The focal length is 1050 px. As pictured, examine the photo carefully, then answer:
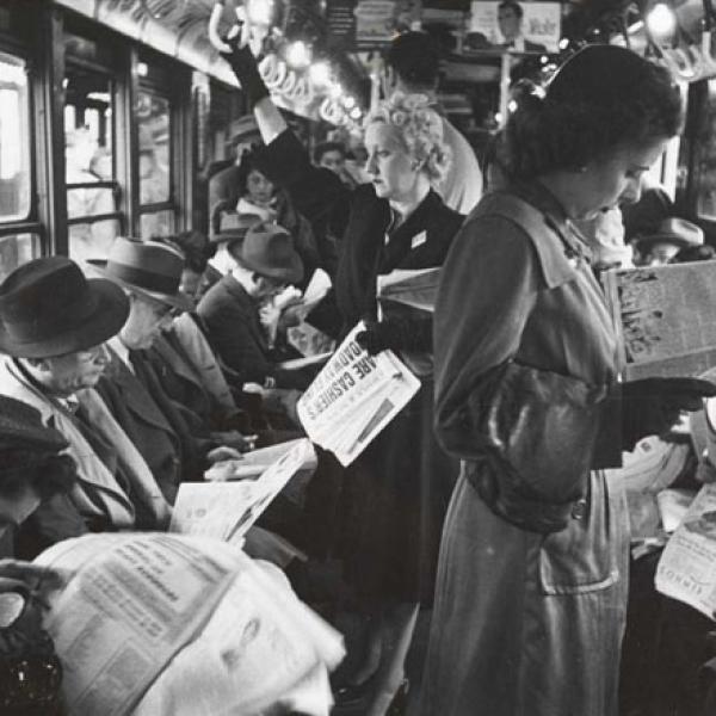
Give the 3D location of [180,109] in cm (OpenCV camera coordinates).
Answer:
(-121, -170, 714)

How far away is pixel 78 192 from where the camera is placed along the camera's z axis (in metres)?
4.83

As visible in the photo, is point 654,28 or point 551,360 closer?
point 551,360

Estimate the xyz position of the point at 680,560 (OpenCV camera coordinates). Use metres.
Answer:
(0.74, 0.47, 2.40)

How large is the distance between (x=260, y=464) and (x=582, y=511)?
1.75 meters

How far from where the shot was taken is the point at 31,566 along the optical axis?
1316 mm

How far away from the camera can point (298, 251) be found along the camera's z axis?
219 inches

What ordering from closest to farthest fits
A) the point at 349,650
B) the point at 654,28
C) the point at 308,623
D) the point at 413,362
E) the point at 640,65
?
1. the point at 308,623
2. the point at 640,65
3. the point at 413,362
4. the point at 349,650
5. the point at 654,28

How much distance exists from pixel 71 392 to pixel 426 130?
1090mm

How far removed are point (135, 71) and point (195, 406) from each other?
2547 mm

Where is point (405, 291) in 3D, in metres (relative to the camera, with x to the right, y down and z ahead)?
(0.12, -0.16, 2.55)

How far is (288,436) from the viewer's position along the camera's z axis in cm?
417

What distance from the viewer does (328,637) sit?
4.27 feet

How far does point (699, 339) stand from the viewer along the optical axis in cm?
165

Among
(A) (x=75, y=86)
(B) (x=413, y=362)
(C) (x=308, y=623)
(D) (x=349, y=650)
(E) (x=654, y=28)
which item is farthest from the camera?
(E) (x=654, y=28)

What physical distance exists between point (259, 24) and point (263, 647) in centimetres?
605

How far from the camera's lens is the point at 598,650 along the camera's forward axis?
5.42 feet

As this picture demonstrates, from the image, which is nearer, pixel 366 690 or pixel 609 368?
pixel 609 368

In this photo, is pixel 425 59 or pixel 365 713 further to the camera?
pixel 425 59

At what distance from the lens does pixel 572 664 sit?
5.33ft

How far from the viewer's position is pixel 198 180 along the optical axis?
7.30 m

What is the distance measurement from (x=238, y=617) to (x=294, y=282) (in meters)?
3.81

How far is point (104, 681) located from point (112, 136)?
4.69m
